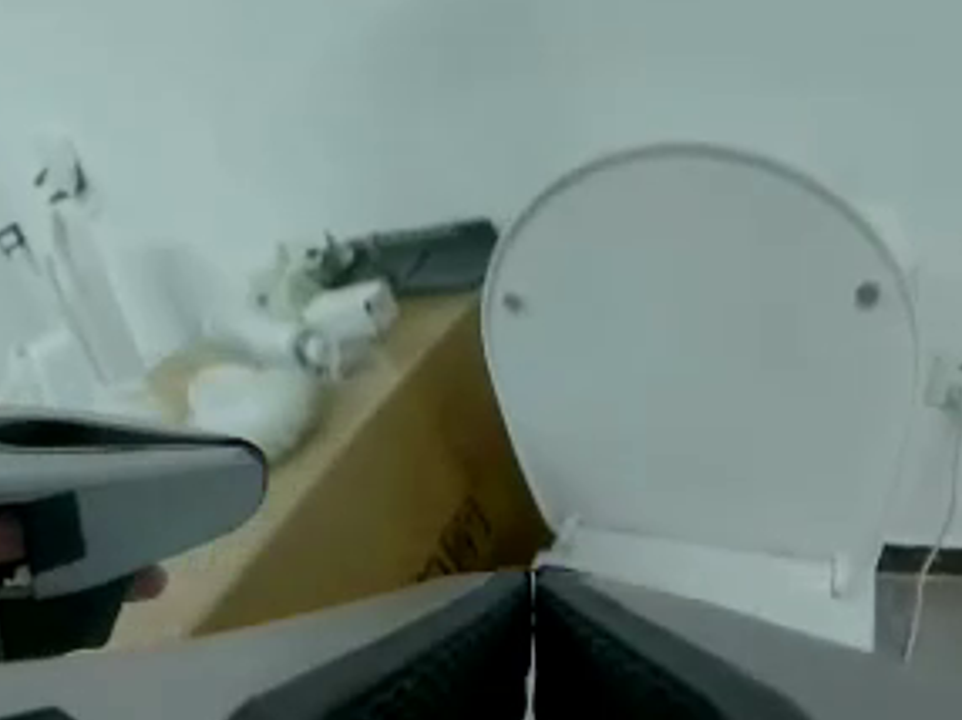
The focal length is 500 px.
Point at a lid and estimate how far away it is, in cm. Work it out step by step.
Pixel: (708, 341)
Edge pixels: (486, 320), (910, 372)
Size in pixels = √((910 - 486)² + (372 - 320)²) = 427 px
True size ≈ 36.0 cm
Depth = focal length × true size / size in pixels = 500 × 36.0 / 427 = 42.2 cm
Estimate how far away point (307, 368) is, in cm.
56.3
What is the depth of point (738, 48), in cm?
47.7
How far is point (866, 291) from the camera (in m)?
0.321
